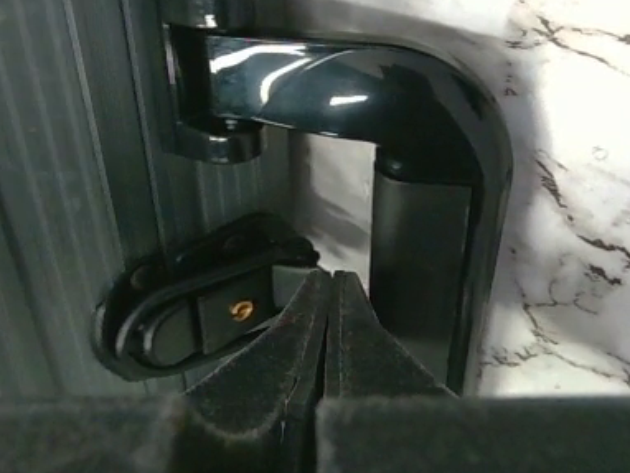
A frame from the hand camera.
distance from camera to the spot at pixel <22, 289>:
0.13 m.
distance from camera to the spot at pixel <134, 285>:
0.14 m.
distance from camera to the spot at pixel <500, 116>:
0.12 m.
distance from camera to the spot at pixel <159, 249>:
0.15 m.
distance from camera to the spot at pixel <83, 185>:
0.13 m.
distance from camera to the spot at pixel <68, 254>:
0.13 m.
